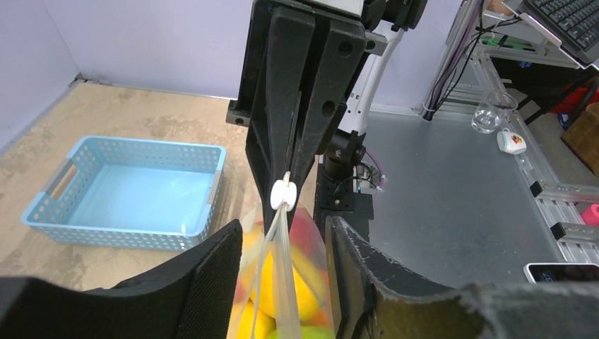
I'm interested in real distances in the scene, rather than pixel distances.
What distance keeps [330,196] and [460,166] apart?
1.150 ft

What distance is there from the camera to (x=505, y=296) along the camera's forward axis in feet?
0.11

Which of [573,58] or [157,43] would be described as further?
[157,43]

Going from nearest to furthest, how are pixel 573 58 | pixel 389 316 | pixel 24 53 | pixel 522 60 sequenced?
pixel 389 316
pixel 573 58
pixel 24 53
pixel 522 60

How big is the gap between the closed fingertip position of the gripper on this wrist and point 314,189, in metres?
0.53

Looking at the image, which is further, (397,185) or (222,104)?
(222,104)

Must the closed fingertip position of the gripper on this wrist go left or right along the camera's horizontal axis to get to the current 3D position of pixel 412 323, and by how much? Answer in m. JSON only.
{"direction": "right", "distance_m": 0.024}

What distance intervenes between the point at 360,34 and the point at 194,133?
26.81 inches

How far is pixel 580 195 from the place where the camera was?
2.271 ft

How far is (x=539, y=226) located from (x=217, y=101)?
84.5 cm

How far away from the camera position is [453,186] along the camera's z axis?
705 mm

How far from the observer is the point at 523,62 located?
3.832 feet

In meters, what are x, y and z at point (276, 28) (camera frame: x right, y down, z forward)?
(-0.014, -0.071, 0.150)

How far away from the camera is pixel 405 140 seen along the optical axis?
798 millimetres

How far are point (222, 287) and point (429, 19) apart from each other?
79.7 cm

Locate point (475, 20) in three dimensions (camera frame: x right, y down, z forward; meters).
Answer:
(0.380, -0.337, 0.669)

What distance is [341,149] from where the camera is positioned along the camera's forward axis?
57.4 centimetres

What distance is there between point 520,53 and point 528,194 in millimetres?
725

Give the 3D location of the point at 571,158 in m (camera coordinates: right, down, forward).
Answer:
(1.819, -0.093, 2.045)

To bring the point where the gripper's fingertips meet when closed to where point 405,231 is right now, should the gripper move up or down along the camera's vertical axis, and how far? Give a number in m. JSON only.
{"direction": "down", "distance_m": 0.096}

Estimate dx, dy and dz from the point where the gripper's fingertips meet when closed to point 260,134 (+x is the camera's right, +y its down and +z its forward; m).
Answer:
(-0.020, -0.048, 0.047)

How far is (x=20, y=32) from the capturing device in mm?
727

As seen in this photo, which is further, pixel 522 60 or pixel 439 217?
pixel 522 60

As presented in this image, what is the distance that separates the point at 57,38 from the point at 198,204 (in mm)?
666

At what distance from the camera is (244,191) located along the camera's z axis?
65.7 cm

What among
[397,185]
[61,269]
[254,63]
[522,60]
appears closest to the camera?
[254,63]

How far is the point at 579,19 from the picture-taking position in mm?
500
